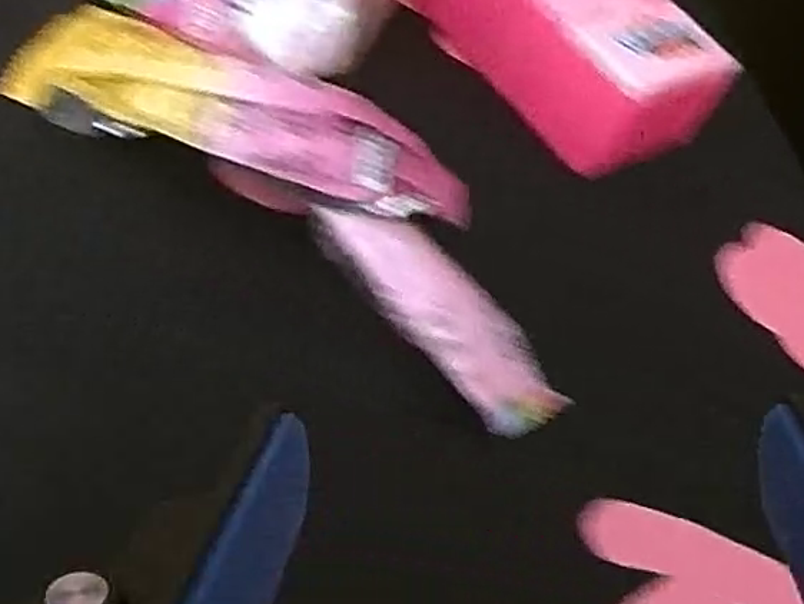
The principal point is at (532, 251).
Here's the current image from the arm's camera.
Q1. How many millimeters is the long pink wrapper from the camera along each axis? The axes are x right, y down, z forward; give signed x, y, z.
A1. -23, 26, 225

